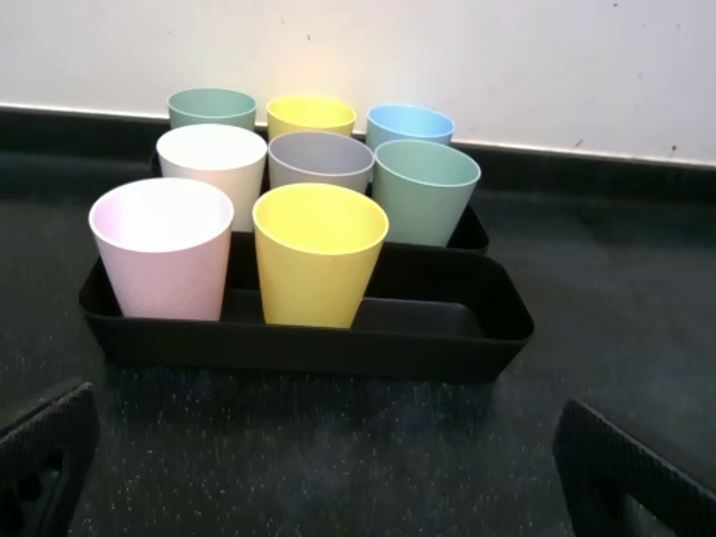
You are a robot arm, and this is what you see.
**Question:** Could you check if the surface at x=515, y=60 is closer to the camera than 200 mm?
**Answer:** No

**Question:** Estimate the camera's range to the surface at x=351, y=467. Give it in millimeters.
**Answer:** 249 mm

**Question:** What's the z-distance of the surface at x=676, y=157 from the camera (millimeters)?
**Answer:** 553 mm

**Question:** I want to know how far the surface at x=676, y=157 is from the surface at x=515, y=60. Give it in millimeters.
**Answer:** 218 mm

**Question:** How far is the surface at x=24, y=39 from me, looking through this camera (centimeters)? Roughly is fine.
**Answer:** 41 cm

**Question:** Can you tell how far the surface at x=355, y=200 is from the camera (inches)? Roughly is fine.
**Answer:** 12 in

